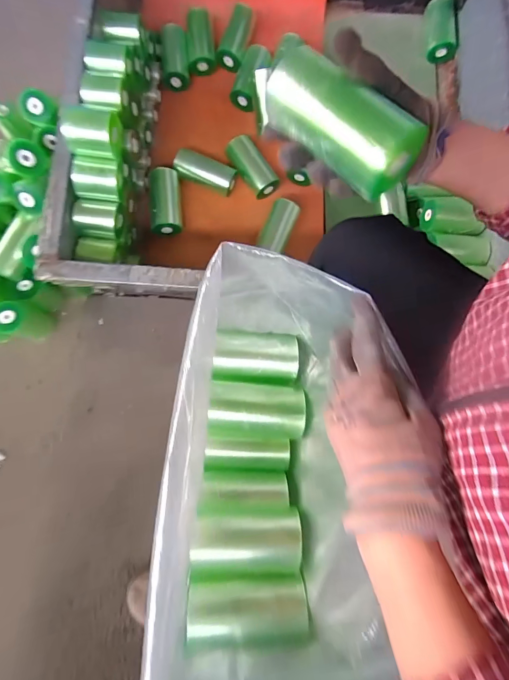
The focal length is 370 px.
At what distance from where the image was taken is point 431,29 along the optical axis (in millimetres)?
793

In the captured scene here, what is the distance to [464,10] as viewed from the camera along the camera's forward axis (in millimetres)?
757

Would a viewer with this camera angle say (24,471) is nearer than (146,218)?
Yes

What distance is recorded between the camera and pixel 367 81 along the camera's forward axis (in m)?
0.267

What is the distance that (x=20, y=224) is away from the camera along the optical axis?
0.608m

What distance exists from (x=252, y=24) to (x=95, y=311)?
696 mm

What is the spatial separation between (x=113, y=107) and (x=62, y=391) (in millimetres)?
510

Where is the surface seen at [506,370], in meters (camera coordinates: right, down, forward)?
(0.142, 0.016, 0.208)

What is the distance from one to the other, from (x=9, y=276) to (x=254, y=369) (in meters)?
0.476

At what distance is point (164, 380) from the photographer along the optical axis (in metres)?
0.712

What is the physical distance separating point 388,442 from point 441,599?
80 millimetres

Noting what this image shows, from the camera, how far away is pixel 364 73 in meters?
0.264

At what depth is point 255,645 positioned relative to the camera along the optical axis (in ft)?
1.249

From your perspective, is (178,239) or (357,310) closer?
(357,310)

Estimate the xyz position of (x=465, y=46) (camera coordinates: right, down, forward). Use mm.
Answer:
(450, -627, 744)

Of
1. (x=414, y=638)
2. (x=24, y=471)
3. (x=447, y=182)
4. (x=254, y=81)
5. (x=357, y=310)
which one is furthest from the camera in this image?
(x=254, y=81)

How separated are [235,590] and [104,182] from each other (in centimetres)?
58.5

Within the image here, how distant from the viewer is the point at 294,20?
84.0 cm

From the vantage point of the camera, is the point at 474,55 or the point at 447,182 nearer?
the point at 447,182

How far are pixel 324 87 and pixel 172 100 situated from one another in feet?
2.168

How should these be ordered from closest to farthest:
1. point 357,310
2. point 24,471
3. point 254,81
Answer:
point 357,310
point 24,471
point 254,81

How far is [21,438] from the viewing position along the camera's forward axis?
2.209 feet

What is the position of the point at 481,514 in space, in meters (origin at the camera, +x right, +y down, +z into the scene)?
(0.120, 0.091, 0.200)
